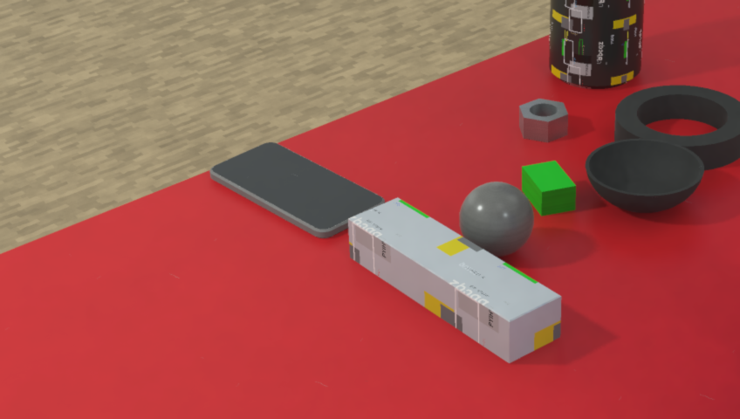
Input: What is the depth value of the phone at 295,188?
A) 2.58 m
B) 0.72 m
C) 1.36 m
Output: C
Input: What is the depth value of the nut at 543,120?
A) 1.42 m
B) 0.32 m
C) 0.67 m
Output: A
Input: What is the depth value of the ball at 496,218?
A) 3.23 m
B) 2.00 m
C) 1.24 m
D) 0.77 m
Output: C
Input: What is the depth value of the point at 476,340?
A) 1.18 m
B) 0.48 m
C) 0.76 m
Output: A
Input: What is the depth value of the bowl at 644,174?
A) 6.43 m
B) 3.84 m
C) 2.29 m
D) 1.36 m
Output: D
